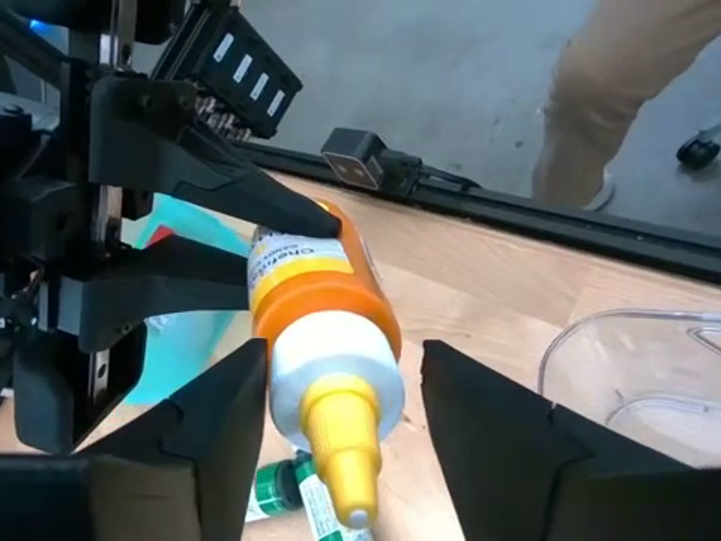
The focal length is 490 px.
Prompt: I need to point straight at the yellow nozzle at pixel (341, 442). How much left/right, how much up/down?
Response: Left 0.2 centimetres; down 0.2 centimetres

